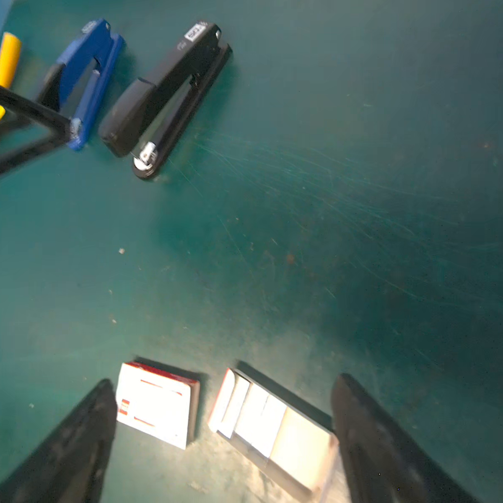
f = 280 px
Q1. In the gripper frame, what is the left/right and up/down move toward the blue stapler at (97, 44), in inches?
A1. Left by 5.7in, up by 4.8in

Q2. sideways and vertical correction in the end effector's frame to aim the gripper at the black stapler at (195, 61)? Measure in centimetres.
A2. Left by 1.8cm, up by 10.0cm

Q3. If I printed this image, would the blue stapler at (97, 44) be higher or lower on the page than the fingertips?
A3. Higher

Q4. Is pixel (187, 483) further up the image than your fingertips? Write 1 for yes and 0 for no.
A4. 0

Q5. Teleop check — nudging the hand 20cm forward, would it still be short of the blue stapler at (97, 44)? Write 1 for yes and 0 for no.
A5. 1

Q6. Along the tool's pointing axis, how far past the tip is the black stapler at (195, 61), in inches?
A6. Approximately 9.3in

